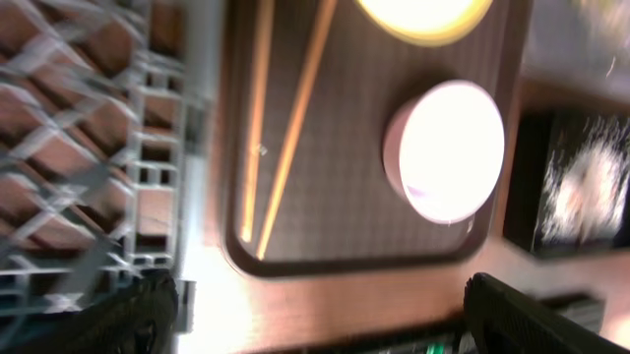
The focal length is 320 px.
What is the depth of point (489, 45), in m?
0.338
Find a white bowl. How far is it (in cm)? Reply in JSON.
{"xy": [443, 146], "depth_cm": 33.4}
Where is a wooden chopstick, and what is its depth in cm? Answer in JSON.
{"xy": [287, 158], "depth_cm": 27.6}
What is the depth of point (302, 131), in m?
0.277
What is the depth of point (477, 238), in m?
0.374
